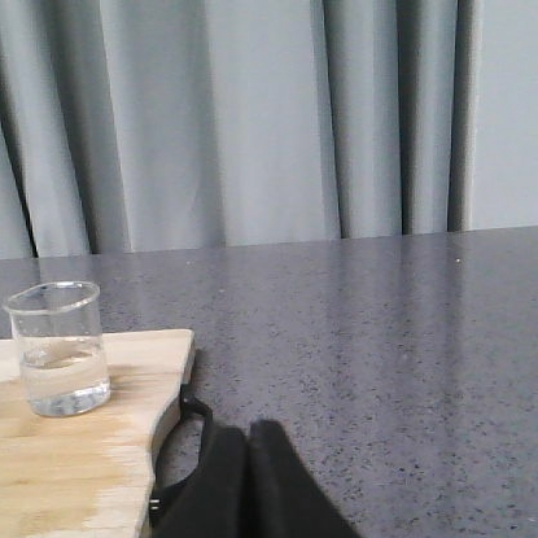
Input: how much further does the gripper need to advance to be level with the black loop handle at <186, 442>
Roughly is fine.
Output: 187 mm
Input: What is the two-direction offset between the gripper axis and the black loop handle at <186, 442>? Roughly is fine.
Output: 33 mm to the left, 117 mm down
